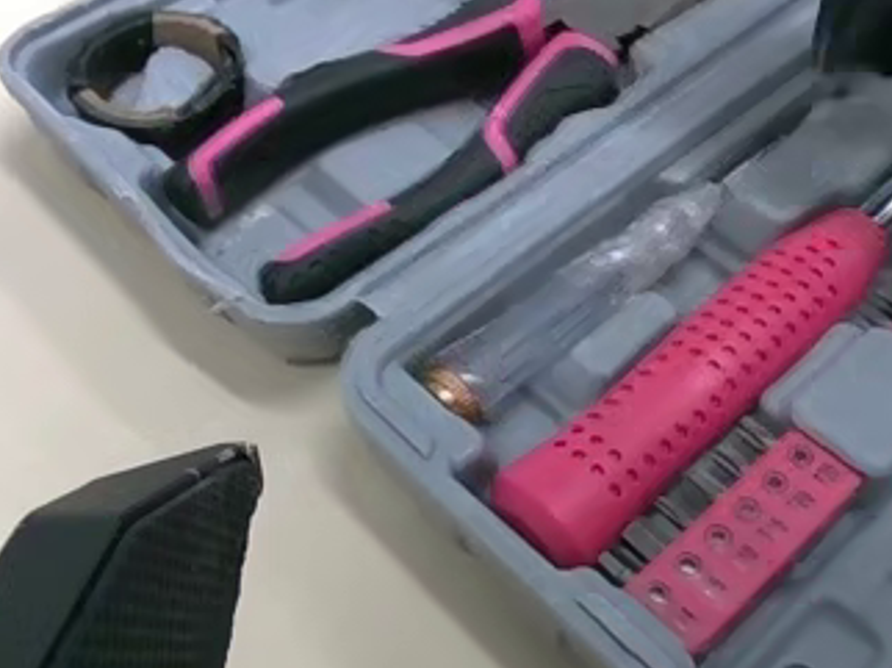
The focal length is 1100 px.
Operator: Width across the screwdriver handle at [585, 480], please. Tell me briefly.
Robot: Probably around 1.9cm.
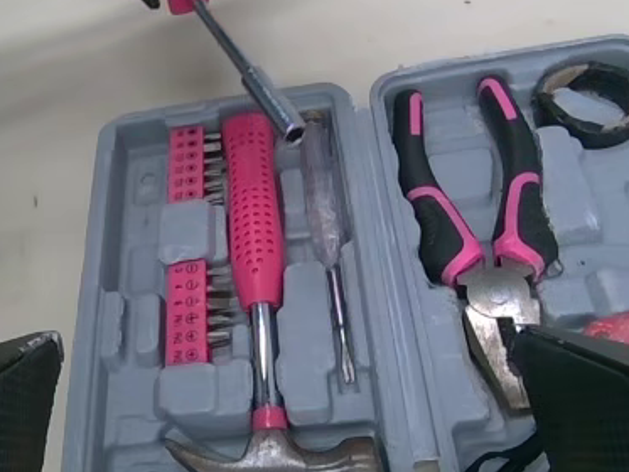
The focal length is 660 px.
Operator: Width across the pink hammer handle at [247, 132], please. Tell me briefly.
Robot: Probably around 2.1cm.
